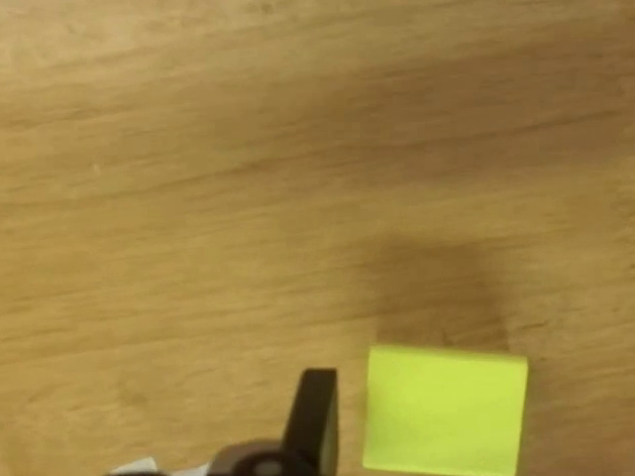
| width of the green block near (444, 394) | 3.3 cm |
